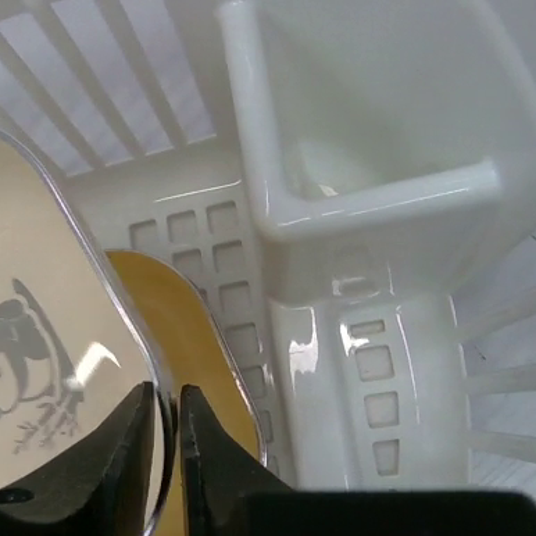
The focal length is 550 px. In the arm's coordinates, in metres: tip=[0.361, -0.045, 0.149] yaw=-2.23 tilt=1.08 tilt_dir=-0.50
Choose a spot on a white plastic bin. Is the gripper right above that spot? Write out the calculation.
White plastic bin: at (353, 167)
Spot straight below the gripper: (176, 401)
Error right in the picture ≈ 0.054 m
Error up in the picture ≈ 0.110 m
Picture right, in the arm's axes = (cos(yaw), sin(yaw)) = (cos(-2.23), sin(-2.23)) = (-0.612, -0.790)
Picture up, in the arm's axes = (-sin(yaw), cos(yaw)) = (0.790, -0.612)
Move = error right × picture right + error up × picture up = 0.054 × (-0.612, -0.790) + 0.110 × (0.790, -0.612) = (0.054, -0.110) m
Goal = tip + move = (0.361, -0.045) + (0.054, -0.110) = (0.415, -0.155) m
Distance to move = √(0.054² + (-0.110)²) = 0.123 m
Lined up (within 0.02 m)? 0.123 ≥ 0.02, so no
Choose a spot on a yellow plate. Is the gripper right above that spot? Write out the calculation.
Yellow plate: at (178, 320)
Spot straight below the gripper: (176, 401)
Error right in the picture ≈ -0.019 m
Error up in the picture ≈ 0.036 m
Picture right, in the arm's axes = (cos(yaw), sin(yaw)) = (cos(-2.23), sin(-2.23)) = (-0.612, -0.790)
Picture up, in the arm's axes = (-sin(yaw), cos(yaw)) = (0.790, -0.612)
Move = error right × picture right + error up × picture up = -0.019 × (-0.612, -0.790) + 0.036 × (0.790, -0.612) = (0.040, -0.007) m
Goal = tip + move = (0.361, -0.045) + (0.040, -0.007) = (0.401, -0.052) m
Distance to move = √(0.040² + (-0.007)²) = 0.041 m
Lined up (within 0.02 m)? 0.041 ≥ 0.02, so no
